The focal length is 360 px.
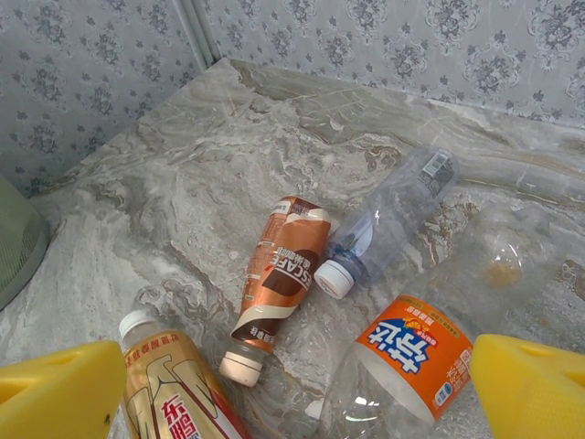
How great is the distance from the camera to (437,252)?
0.338 meters

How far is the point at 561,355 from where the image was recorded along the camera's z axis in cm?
7.5

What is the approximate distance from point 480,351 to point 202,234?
1.178ft

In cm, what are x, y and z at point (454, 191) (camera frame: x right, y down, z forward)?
(17.2, -3.0, 38.1)

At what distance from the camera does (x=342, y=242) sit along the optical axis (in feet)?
1.014

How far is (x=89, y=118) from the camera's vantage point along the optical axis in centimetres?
62.1

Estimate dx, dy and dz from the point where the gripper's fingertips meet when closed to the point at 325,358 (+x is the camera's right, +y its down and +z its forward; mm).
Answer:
(26, 80, 203)

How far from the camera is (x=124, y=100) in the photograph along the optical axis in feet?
2.160

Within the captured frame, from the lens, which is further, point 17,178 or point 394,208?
point 17,178

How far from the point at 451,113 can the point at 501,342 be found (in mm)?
443

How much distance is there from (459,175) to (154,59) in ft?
1.928

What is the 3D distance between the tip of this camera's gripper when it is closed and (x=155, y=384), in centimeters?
19.4

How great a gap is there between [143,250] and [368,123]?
329 mm

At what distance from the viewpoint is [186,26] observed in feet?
2.282

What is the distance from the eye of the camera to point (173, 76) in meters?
0.717

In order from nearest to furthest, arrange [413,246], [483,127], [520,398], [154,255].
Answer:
[520,398], [413,246], [154,255], [483,127]

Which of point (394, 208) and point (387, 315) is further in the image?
point (394, 208)

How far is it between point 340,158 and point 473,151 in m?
0.154

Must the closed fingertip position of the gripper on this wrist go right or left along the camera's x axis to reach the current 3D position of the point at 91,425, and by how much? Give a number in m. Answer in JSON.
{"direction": "left", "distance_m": 0.047}

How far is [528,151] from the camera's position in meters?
0.396

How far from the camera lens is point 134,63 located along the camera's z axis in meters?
0.648

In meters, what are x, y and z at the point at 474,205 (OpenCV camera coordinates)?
(0.186, -0.015, 0.364)

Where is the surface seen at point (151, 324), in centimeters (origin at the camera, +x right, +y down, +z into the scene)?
(-12.0, 8.8, 29.8)

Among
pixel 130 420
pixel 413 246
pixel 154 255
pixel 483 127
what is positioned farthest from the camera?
pixel 483 127

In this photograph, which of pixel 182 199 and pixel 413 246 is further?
pixel 182 199

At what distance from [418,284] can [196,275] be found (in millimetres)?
221

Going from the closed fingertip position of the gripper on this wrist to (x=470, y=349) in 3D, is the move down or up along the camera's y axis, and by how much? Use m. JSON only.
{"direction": "down", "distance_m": 0.047}
